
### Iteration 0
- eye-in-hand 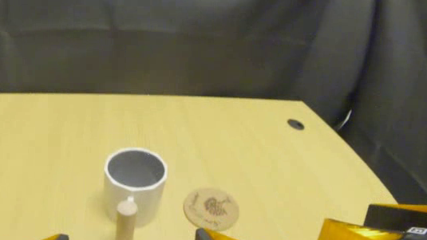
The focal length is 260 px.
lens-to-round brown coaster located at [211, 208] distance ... 40 centimeters

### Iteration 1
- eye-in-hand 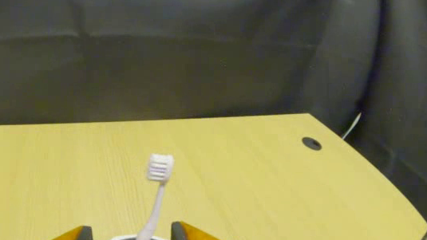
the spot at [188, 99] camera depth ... 64 centimeters
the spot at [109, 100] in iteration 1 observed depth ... 55 centimeters

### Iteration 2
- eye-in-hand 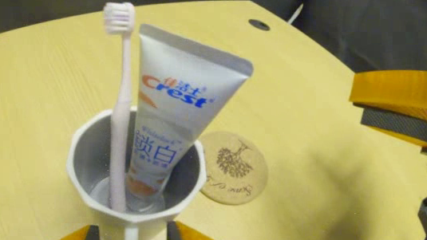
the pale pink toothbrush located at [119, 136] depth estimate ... 14 centimeters
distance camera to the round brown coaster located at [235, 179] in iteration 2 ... 27 centimeters
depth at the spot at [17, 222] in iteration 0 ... 26 centimeters
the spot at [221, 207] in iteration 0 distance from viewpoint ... 40 centimeters
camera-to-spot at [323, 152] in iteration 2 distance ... 36 centimeters
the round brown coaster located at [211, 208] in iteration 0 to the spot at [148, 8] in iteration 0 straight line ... 58 centimeters
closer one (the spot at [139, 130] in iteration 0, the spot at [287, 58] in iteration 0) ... the spot at [139, 130] in iteration 0
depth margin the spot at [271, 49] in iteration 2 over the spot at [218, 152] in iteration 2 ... 24 centimeters
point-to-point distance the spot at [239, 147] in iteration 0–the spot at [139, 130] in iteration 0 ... 24 centimeters
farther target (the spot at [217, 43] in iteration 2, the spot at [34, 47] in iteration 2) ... the spot at [217, 43] in iteration 2
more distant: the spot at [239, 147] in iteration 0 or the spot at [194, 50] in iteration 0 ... the spot at [194, 50] in iteration 0
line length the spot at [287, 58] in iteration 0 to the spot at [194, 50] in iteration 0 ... 35 centimeters
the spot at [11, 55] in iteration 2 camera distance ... 29 centimeters
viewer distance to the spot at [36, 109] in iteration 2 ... 25 centimeters
